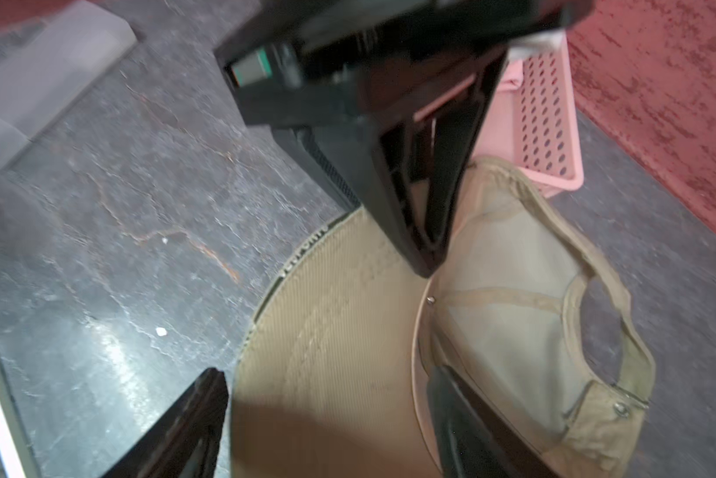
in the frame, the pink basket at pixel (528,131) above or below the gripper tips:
above
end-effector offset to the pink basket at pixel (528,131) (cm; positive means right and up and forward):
(+25.1, +1.3, +30.9)
